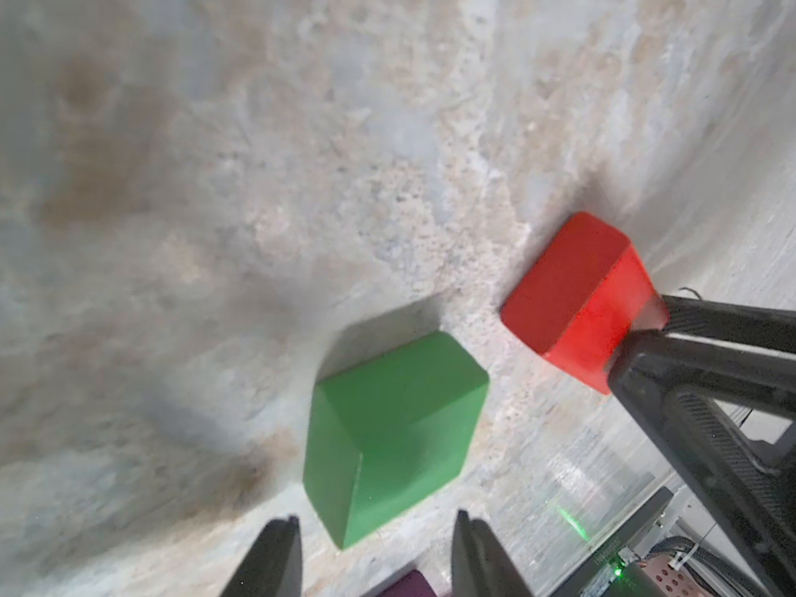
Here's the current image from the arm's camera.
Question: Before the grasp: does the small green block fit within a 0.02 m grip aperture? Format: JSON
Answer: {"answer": false}

